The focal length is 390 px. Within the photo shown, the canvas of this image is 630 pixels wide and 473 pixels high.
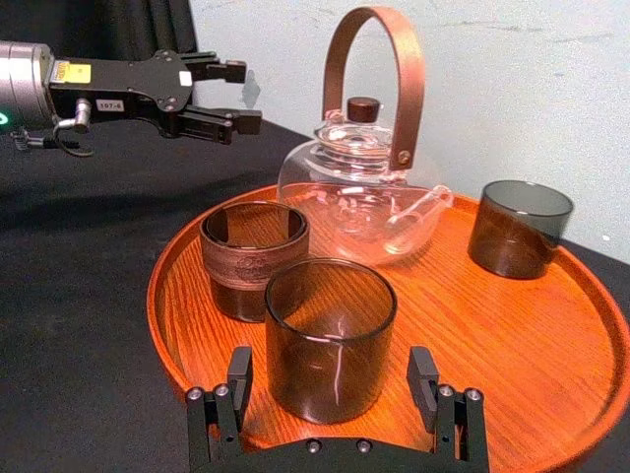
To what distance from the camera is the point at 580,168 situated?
356 mm

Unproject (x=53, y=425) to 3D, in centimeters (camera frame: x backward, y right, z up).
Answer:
(-19.6, -13.5, -9.3)

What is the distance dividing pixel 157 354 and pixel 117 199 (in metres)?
0.25

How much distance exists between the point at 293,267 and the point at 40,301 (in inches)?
7.86

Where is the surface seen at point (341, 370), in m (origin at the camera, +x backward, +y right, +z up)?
(-0.173, 0.011, -0.057)

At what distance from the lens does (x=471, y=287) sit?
29.8cm

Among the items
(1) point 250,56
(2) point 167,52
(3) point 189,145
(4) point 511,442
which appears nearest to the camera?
(4) point 511,442

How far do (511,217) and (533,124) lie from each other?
147mm

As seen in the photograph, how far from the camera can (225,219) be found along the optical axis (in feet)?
0.91

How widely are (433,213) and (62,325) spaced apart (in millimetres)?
259

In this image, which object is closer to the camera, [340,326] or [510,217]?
[340,326]

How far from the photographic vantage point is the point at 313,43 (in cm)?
58.2

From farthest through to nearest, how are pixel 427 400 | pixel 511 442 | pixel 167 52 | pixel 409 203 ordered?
pixel 167 52, pixel 409 203, pixel 511 442, pixel 427 400

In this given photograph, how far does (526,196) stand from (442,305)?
0.13 metres

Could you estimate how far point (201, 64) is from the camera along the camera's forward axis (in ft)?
1.10

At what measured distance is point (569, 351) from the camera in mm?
242

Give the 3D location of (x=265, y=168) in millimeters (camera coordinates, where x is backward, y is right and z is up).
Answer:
(-515, -69, 98)

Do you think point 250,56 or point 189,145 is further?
point 250,56

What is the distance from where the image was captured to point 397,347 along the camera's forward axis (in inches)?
9.57

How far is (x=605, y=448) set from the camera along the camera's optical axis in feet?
0.63

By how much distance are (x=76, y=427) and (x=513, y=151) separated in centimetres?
42.8

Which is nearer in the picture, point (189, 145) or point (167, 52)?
point (167, 52)

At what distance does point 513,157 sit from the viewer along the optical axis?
402 millimetres
